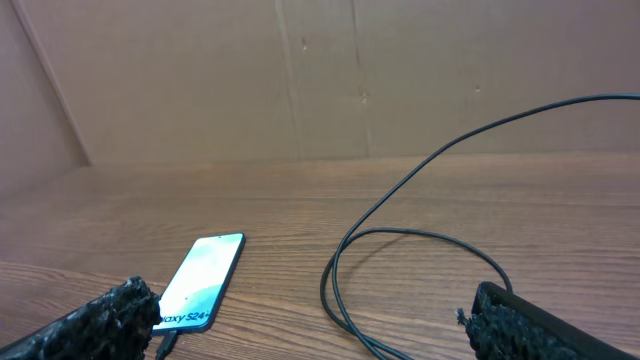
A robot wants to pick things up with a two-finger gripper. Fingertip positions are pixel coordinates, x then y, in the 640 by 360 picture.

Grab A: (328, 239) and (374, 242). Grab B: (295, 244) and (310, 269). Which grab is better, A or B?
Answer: A

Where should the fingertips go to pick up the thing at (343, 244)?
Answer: [[353, 218], [377, 238]]

